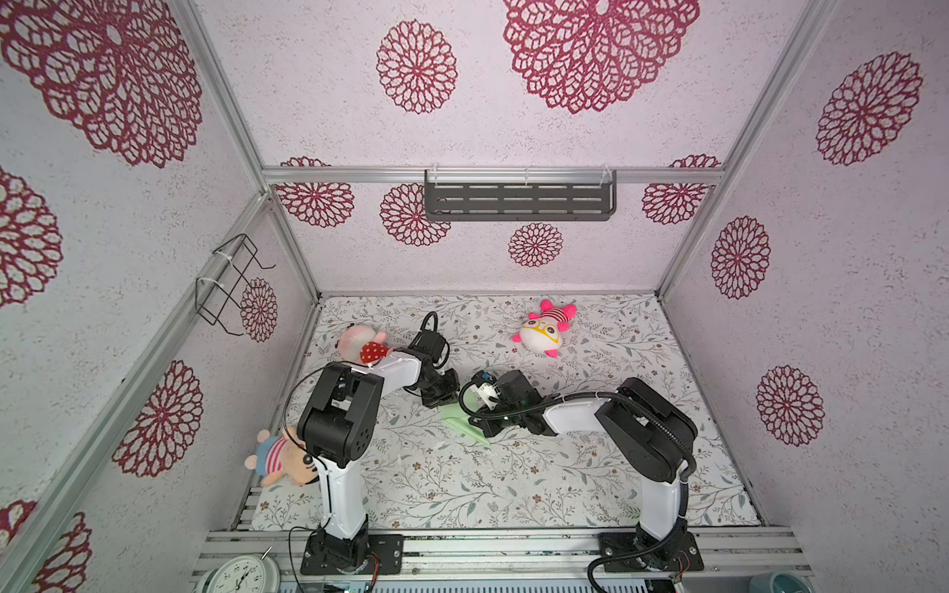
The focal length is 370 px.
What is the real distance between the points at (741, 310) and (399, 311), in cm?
95.8
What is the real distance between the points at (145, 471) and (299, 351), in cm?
54.8
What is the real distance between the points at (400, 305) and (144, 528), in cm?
78.8
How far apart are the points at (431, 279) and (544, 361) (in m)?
0.472
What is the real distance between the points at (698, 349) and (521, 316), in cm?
54.4
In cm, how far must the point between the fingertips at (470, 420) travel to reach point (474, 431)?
3.4
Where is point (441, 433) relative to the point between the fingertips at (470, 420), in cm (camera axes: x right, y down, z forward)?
-7.3, 2.6, -1.8
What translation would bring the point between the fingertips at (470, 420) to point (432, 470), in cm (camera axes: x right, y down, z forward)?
-8.8, 9.9, -7.5
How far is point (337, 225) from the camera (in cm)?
108.1
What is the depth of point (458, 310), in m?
1.199
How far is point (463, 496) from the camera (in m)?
0.832
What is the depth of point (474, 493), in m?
0.837
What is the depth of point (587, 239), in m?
1.136
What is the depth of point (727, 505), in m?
0.819
